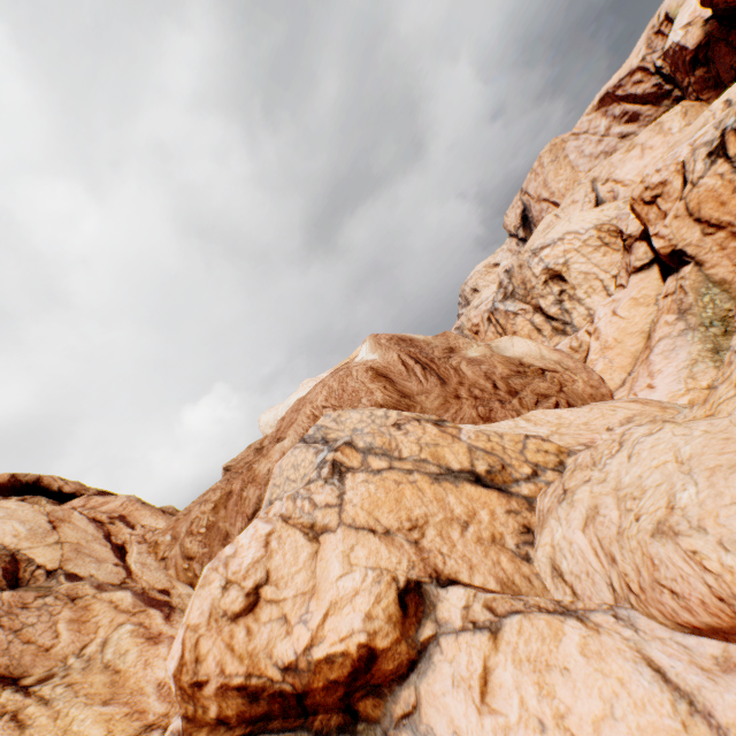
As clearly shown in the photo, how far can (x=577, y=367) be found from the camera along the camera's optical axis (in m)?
21.5

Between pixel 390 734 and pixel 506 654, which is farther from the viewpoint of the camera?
pixel 390 734

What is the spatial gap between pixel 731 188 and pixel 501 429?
53.2ft

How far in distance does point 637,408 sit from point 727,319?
9.05 metres

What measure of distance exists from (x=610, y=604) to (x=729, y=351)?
4961 millimetres

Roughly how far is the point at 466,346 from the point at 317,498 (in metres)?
14.3

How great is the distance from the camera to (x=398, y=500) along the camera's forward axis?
846 centimetres

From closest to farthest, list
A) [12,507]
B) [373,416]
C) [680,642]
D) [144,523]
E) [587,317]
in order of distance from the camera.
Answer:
[680,642], [373,416], [12,507], [144,523], [587,317]

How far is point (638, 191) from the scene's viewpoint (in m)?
23.1

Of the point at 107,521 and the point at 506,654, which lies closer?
the point at 506,654

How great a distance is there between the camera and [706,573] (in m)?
4.42

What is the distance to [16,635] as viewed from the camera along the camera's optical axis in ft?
30.1

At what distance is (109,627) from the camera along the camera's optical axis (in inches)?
398

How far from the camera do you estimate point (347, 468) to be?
934 centimetres

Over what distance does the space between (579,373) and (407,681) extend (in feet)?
63.1

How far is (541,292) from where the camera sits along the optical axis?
3819cm

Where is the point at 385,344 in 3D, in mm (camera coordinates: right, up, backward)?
(876, 1158, -18078)

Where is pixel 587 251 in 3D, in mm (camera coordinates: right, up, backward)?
(21059, 11221, -35375)

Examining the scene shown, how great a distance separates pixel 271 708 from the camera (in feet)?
20.7

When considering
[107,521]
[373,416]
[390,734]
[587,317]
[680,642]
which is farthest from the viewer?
[587,317]

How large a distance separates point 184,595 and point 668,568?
14576 millimetres

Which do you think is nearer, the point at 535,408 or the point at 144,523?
the point at 535,408

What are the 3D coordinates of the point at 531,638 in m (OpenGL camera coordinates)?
(2.43, -4.02, -5.46)
